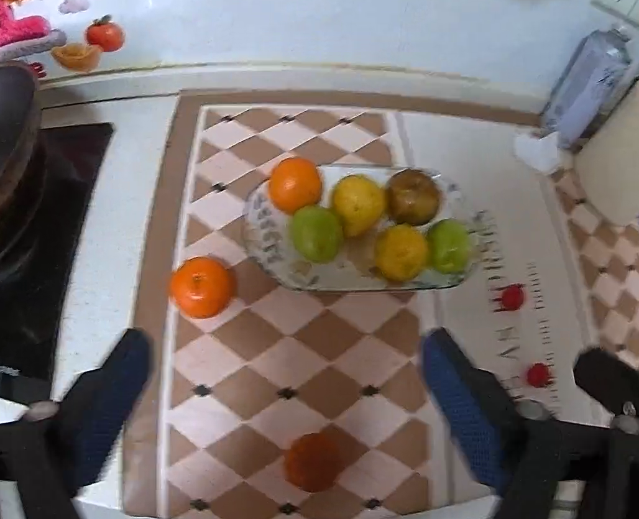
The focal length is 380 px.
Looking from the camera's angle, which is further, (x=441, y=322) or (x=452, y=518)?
(x=452, y=518)

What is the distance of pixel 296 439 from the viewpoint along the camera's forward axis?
34.2cm

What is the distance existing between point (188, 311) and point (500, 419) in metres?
0.32

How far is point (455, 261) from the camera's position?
0.39 m

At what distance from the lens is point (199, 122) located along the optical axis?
0.49 meters

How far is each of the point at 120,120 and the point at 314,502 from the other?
55.4cm

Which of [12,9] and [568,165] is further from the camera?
[568,165]

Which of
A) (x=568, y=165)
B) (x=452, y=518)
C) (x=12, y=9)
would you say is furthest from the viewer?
(x=452, y=518)

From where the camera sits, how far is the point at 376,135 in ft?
1.68

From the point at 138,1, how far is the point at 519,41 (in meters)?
0.55

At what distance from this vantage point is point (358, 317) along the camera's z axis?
402 millimetres

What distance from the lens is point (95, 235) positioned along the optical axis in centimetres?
40.3

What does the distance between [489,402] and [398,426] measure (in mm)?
310

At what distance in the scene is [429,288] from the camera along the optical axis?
1.284 feet

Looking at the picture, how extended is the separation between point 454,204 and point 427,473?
0.31 meters

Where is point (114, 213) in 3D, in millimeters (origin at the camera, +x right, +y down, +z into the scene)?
(-252, -53, 419)

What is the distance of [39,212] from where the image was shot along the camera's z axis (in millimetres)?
399

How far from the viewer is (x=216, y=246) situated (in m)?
0.42

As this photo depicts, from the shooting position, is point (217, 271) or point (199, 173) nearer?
point (217, 271)

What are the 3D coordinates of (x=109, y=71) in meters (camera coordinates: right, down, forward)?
(-0.318, -0.283, 0.464)

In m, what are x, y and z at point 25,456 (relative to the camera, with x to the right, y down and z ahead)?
(-0.059, 0.044, 0.054)

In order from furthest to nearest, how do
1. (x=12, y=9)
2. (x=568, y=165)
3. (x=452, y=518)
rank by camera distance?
(x=452, y=518) → (x=568, y=165) → (x=12, y=9)

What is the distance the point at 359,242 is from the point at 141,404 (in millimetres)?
295
